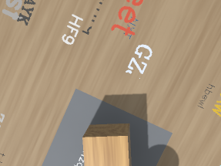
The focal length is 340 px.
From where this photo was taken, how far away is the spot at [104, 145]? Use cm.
26 centimetres

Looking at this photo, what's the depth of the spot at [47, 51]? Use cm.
29 centimetres

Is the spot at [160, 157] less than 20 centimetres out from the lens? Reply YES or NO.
NO

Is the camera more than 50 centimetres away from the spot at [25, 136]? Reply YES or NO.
NO

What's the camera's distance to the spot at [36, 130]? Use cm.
30 centimetres

